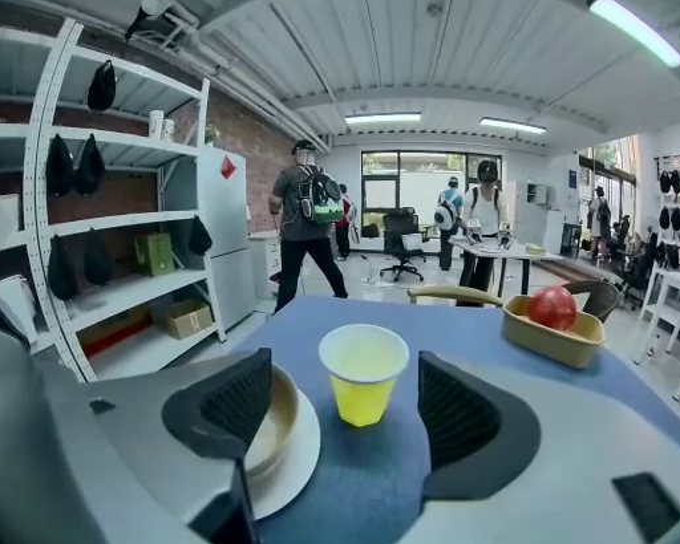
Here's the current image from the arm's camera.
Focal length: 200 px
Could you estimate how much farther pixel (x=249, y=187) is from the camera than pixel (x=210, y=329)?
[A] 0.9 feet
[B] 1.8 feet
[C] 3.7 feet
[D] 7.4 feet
[C] 3.7 feet
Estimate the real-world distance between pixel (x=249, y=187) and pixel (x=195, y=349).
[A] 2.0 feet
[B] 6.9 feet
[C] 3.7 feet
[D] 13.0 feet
[B] 6.9 feet
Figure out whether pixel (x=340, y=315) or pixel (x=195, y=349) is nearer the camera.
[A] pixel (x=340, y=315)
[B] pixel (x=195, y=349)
[A] pixel (x=340, y=315)
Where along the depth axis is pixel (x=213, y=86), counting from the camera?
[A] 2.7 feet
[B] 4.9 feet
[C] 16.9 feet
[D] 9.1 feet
[B] 4.9 feet
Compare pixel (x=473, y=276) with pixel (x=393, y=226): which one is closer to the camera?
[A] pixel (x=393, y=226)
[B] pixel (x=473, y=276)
[B] pixel (x=473, y=276)
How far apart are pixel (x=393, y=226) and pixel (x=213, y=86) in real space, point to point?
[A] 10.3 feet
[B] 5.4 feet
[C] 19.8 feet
[A] 10.3 feet
